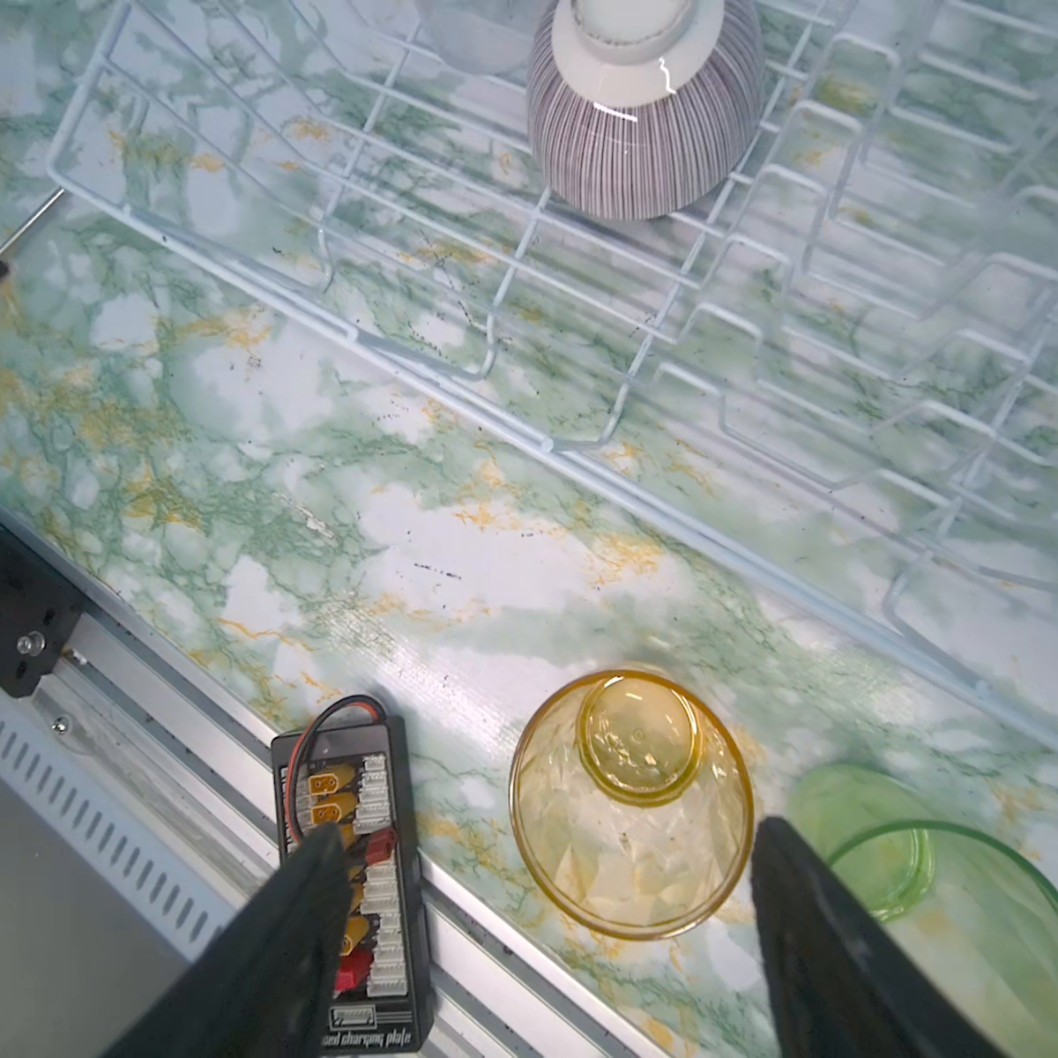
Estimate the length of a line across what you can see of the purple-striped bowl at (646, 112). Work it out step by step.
Real span: about 10.0 cm
Edges: (528, 111), (761, 111)
Span in pixels = 761 - 528 = 233 px
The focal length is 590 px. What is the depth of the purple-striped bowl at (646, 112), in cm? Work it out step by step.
Distance from the camera = focal length * real span / span in pixels = 590 * 10.0 / 233 = 25.3 cm
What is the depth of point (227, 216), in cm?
36.1
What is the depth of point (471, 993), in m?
0.298
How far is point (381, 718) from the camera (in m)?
0.307
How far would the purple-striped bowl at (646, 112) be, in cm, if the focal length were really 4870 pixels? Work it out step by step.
Distance from the camera = focal length * real span / span in pixels = 4870 * 10.0 / 233 = 209.0 cm
